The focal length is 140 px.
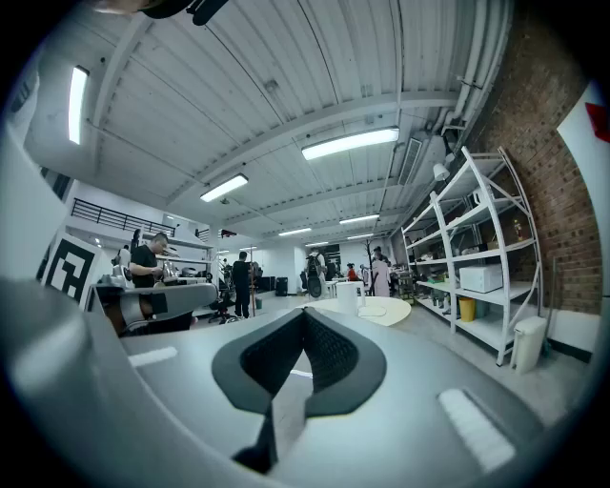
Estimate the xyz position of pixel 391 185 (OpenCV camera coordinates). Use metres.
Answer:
(1.843, -1.211, 2.754)

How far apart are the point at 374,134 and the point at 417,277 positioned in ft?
10.613

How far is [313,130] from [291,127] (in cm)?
37.7

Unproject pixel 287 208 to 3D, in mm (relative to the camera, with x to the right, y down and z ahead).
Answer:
(-481, -846, 3629)

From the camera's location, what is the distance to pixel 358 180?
289.5 centimetres

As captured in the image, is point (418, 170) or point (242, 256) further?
point (242, 256)

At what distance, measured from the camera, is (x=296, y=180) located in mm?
2821

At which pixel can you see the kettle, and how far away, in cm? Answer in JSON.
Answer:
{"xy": [346, 297], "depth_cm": 89.6}

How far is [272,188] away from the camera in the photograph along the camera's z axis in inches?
118.49

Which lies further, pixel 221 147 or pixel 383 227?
pixel 383 227

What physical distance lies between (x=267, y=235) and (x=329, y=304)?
4.816 m

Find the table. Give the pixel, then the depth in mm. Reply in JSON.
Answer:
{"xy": [381, 311], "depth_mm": 927}

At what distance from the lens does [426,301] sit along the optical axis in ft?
7.688

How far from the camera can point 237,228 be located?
16.589 ft

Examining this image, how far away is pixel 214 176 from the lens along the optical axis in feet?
7.788

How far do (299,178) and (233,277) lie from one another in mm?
2580

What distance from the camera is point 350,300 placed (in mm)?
883

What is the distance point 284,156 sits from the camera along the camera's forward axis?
2166 mm

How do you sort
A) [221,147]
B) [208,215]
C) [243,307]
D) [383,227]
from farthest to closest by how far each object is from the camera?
[383,227], [208,215], [243,307], [221,147]
